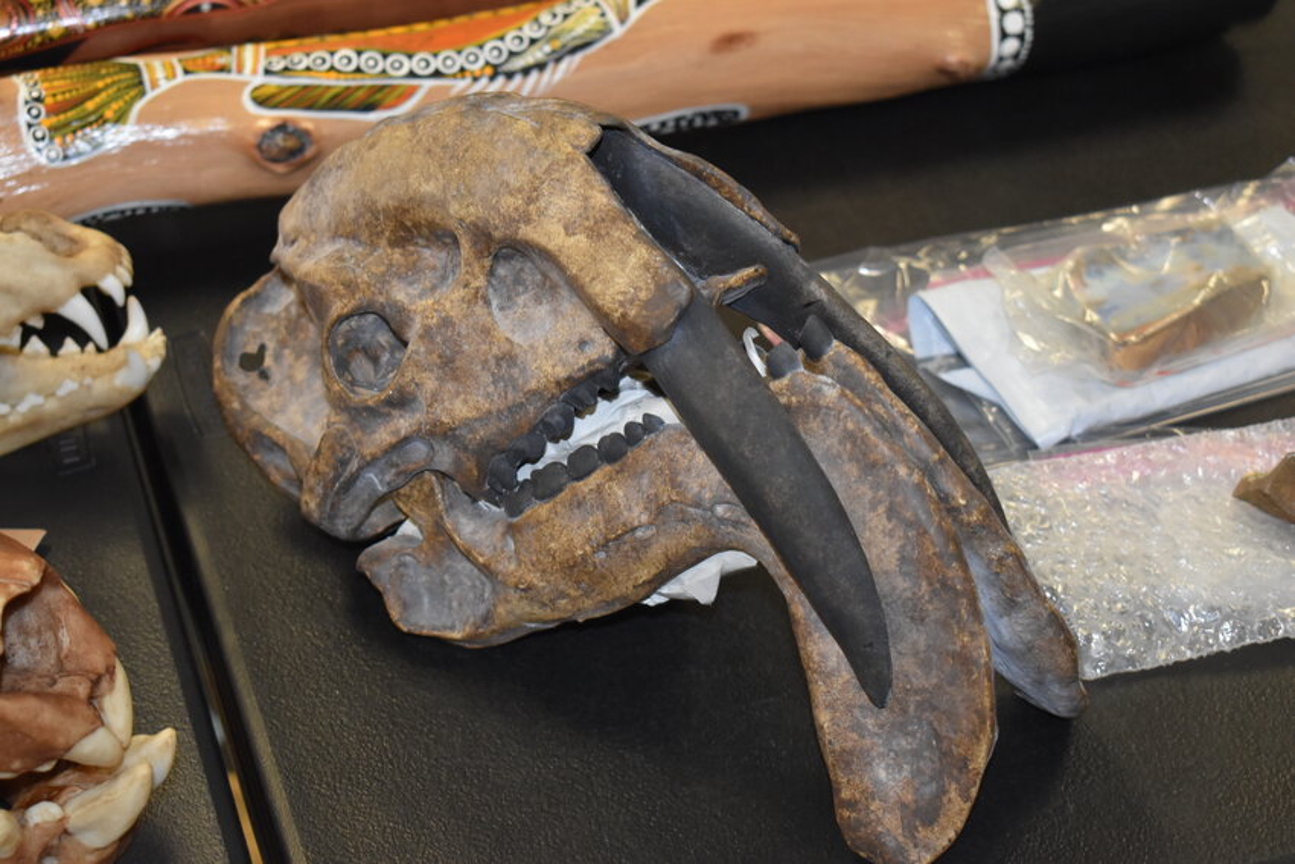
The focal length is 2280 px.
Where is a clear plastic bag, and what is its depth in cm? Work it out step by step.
Position in the image: (1155, 291)
Endpoints: (1009, 316), (1292, 270)
Span in the image = √((1292 − 1009)² + (316 − 270)²) = 287 px
Real span ≈ 15.9 cm
Distance = focal length × real span ÷ span in the image = 2280 × 15.9 ÷ 287 = 126.3 cm
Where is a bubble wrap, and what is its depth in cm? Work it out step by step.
Position in the image: (1157, 544)
Endpoints: (1013, 529), (1294, 563)
Span in the image = √((1294 − 1013)² + (563 − 529)²) = 283 px
Real span ≈ 14.1 cm
Distance = focal length × real span ÷ span in the image = 2280 × 14.1 ÷ 283 = 113.6 cm
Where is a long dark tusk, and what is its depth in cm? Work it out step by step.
Position in the image: (782, 288)
Endpoints: (599, 142), (1004, 520)
Span in the image = √((1004 − 599)² + (520 − 142)²) = 554 px
Real span ≈ 23.4 cm
Distance = focal length × real span ÷ span in the image = 2280 × 23.4 ÷ 554 = 96.3 cm
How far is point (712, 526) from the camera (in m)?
0.952
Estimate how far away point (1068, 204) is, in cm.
140.3
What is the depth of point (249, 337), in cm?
109.5
